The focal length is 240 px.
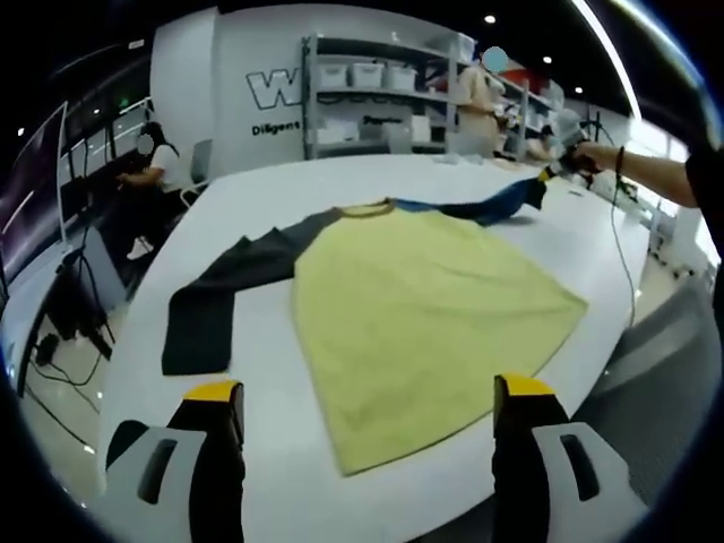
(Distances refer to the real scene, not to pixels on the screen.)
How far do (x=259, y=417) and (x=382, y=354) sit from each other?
124mm

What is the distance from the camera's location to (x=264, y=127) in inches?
81.35

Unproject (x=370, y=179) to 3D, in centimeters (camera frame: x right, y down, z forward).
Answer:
(1.0, -28.2, 70.1)

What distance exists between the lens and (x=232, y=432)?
6.2cm

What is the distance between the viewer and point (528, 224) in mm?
475

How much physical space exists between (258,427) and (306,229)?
0.328 meters

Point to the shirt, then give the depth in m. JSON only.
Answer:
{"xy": [434, 322], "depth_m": 0.241}

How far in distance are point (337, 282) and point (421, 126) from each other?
2569 millimetres

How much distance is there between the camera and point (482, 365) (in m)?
0.195

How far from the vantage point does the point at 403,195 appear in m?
0.578

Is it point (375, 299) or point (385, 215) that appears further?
point (385, 215)

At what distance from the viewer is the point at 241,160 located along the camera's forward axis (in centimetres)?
214.9

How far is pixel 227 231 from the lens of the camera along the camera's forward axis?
422mm

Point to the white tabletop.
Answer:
[284,475]

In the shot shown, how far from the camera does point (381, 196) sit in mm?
564

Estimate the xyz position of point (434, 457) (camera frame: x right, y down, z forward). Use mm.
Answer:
(50, 137, 133)

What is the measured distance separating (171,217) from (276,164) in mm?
1352

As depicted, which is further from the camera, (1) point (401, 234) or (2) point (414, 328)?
(1) point (401, 234)

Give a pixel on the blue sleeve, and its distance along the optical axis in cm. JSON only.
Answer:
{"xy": [485, 207], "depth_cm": 46.4}

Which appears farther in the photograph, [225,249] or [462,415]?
[225,249]

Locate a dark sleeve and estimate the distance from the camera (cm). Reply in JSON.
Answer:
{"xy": [215, 300], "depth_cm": 25.8}
